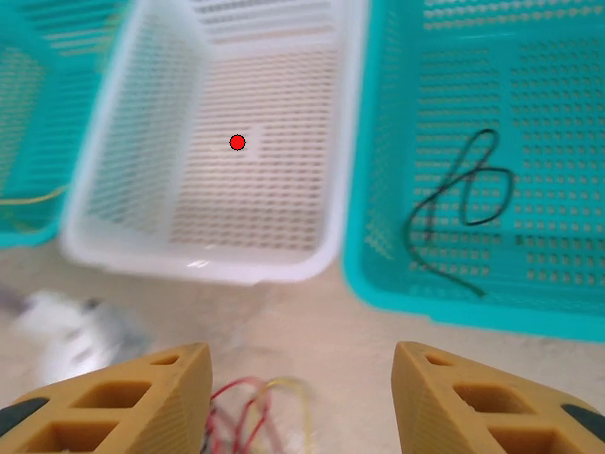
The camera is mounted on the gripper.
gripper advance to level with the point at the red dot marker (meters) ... 0.374
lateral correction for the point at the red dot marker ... left
